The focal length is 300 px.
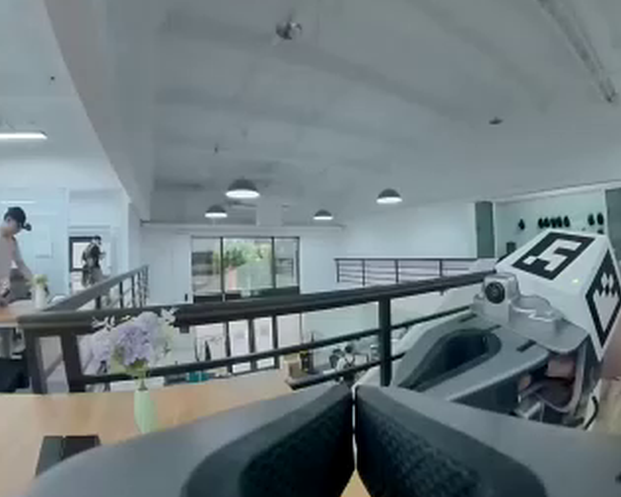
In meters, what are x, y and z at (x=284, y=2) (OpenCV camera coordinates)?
(-0.322, -2.418, 2.460)

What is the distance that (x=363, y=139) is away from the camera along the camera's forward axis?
5148 mm

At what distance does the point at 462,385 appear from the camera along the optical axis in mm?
155

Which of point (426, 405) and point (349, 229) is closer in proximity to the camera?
point (426, 405)

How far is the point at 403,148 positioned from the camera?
5.479 m

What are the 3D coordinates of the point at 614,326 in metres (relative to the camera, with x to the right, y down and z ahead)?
(0.217, 0.060, 0.148)

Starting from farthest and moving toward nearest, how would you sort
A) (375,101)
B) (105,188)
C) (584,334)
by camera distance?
(105,188) → (375,101) → (584,334)

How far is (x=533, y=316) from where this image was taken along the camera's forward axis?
16.9 centimetres

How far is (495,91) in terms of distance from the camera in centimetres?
346.0

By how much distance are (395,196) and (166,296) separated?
5.662m

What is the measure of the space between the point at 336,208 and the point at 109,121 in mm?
5540

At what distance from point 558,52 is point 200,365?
4.564 m

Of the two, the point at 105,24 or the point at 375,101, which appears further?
the point at 375,101

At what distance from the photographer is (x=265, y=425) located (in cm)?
7.9

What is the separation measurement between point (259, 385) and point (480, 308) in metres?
0.940

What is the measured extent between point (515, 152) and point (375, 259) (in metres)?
3.708

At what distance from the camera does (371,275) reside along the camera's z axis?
672.2cm

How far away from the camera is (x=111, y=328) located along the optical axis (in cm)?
60.0

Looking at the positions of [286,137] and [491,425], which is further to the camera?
[286,137]

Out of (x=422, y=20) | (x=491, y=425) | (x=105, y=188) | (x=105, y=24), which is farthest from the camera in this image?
(x=105, y=188)

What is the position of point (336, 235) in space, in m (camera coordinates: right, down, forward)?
(0.611, -0.309, 7.171)

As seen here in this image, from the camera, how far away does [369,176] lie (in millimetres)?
6571

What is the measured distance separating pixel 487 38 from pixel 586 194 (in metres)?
4.229
